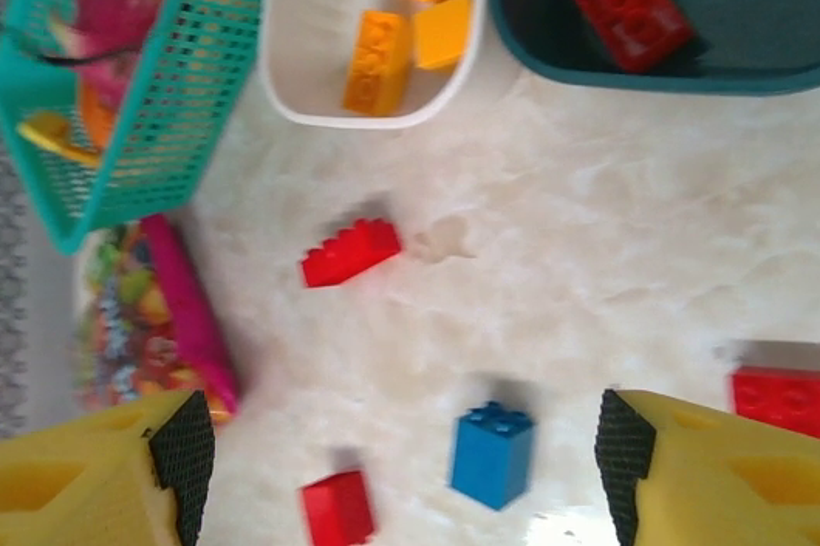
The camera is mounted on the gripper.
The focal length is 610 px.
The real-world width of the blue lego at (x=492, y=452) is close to 39 millimeters.
